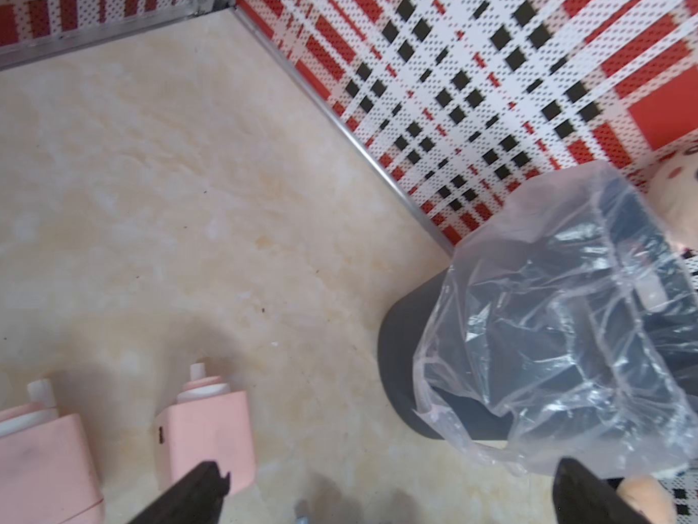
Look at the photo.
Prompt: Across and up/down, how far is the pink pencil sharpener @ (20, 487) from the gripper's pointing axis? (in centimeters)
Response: The gripper should go 19 cm left and 8 cm down.

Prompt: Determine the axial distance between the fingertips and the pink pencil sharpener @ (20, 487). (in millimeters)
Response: 51 mm ahead.

